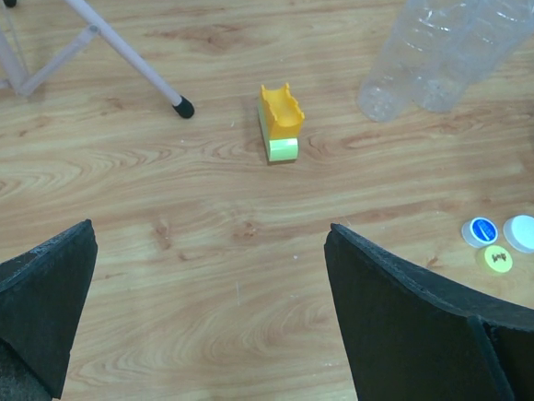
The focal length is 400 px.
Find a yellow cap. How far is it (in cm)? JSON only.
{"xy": [495, 258], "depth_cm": 40.8}
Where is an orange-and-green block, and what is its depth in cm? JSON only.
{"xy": [281, 117], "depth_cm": 43.1}
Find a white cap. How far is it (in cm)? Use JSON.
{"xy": [525, 232], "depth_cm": 42.1}
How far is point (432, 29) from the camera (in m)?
0.364
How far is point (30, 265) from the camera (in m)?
0.098
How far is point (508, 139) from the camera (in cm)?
48.8
